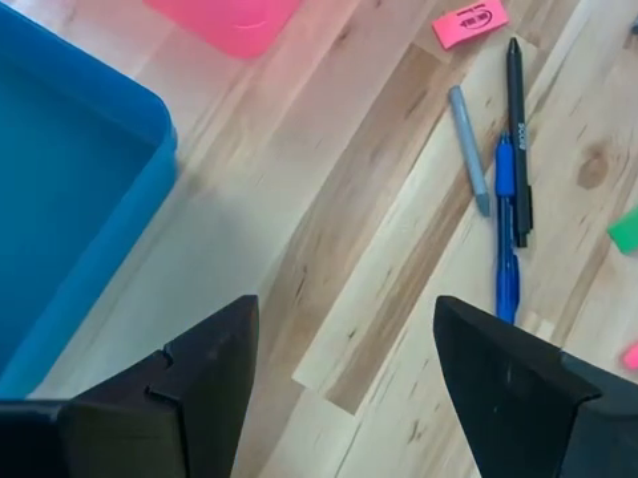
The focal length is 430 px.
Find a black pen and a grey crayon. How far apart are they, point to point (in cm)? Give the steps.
Black pen: pixel (523, 218), depth ≈ 27.6 cm
Grey crayon: pixel (455, 94), depth ≈ 28.3 cm
Gap in the image plane ≈ 9.2 cm
Depth gap = 28.3 − 27.6 = 0.7 cm
Straight-line distance = √(gap in the image plane² + depth gap²) = √(9.2² + 0.7²) = 9.2 cm
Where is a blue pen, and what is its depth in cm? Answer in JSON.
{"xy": [505, 177], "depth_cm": 27.8}
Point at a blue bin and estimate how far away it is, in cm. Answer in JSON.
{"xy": [33, 138], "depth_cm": 25.5}
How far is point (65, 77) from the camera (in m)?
0.244
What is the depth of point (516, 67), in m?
0.290
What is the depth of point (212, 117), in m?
0.270
